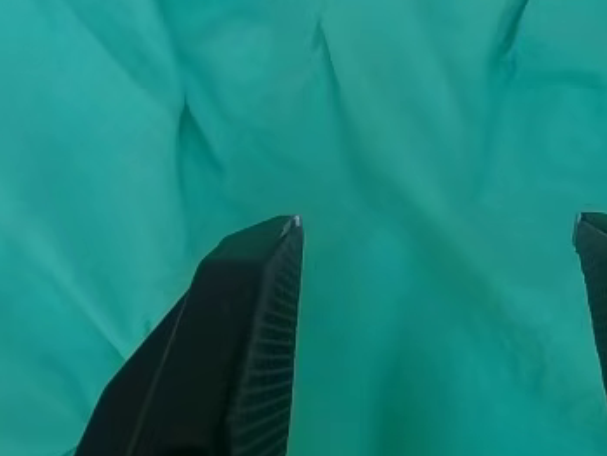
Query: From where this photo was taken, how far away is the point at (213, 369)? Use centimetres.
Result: 7 cm, roughly.
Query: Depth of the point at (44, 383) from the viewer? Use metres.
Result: It's about 0.18 m away.
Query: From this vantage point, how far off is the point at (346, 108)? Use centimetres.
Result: It's 21 cm away.
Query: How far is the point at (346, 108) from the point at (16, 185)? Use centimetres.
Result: Just about 10 cm.
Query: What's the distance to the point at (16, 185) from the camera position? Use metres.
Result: Around 0.20 m.
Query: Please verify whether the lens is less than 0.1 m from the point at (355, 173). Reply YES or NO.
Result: NO
